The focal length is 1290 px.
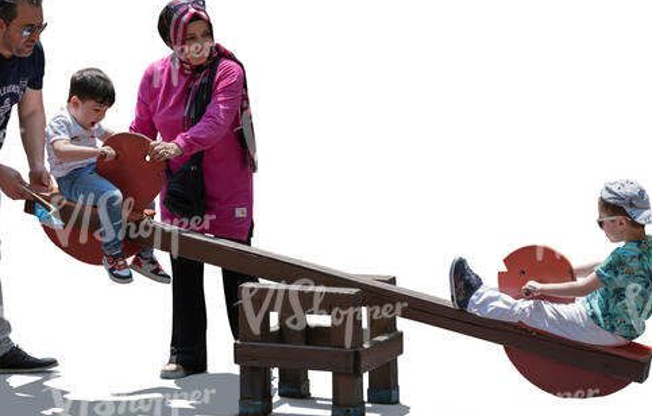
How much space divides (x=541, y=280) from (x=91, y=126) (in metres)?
2.29

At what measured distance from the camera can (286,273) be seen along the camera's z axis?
605cm

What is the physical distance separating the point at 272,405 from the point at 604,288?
5.35 ft

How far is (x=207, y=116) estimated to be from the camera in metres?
6.34

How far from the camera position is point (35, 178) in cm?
644

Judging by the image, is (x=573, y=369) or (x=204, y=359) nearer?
(x=573, y=369)

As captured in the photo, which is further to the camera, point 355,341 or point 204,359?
point 204,359

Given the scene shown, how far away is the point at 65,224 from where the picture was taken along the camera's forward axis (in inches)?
248

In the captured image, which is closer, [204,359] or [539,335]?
[539,335]

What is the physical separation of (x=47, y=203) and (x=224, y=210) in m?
0.90

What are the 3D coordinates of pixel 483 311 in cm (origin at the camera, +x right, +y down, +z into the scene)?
(70, 46, 576)

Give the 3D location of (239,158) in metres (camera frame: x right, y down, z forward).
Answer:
(-0.44, -0.25, 6.60)

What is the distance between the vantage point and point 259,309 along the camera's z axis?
5.87m

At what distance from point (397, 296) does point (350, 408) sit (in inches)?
21.9

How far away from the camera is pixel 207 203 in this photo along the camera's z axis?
6583 millimetres

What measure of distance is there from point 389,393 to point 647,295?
137cm

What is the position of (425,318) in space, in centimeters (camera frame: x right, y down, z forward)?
(45, 50, 588)

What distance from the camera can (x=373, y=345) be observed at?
19.4 feet

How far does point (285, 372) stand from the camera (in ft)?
20.8

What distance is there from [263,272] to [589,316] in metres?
1.52

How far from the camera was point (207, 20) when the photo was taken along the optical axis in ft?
21.0
